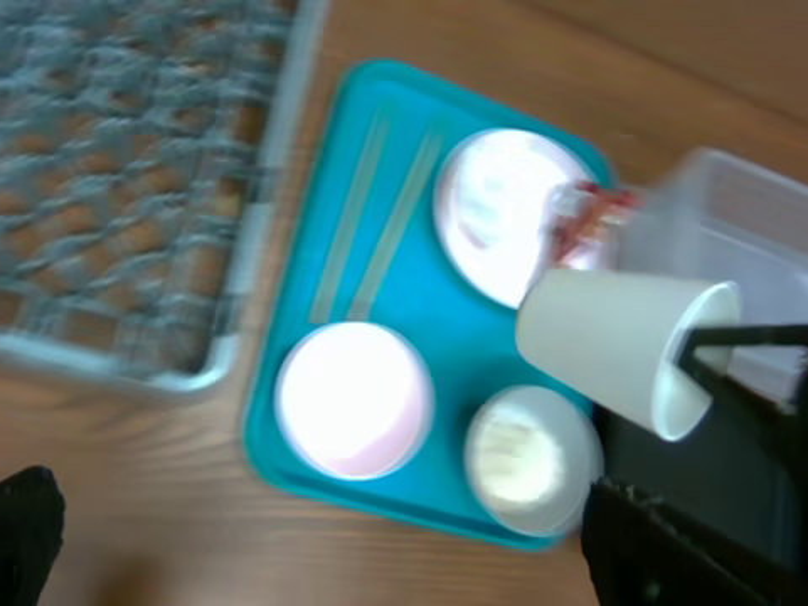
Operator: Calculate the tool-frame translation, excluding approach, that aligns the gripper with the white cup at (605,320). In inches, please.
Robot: Right: 6.3 inches, then down: 2.9 inches
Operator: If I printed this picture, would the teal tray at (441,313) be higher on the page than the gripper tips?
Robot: Yes
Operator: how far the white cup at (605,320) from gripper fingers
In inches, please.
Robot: About 10.6 inches
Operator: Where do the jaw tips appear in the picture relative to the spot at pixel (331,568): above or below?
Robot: Above
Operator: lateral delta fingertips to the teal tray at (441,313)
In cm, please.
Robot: Right: 10.7 centimetres
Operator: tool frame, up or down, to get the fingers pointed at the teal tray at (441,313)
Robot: Down
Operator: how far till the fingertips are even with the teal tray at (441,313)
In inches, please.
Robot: About 14.9 inches
